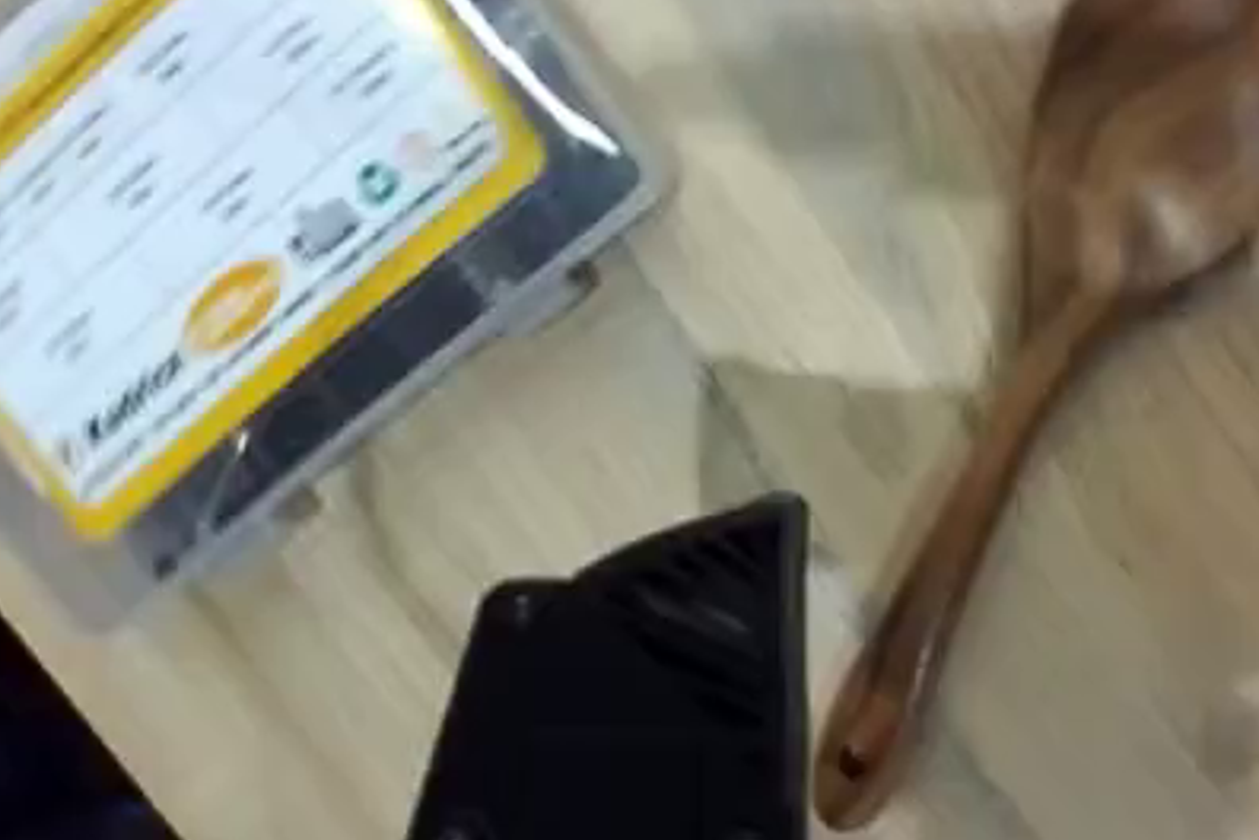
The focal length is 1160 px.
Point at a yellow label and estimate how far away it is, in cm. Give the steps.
Location: (182, 198)
Edge pixels: (69, 33), (329, 342)
Apparent size = sqrt((329 - 69)**2 + (342 - 33)**2) = 404 px
Real size ~ 9.8 cm
Depth = focal length * real size / apparent size = 1160 * 9.8 / 404 = 28.1 cm
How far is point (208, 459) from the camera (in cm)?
29.5
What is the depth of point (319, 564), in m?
0.331
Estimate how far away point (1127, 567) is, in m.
0.302
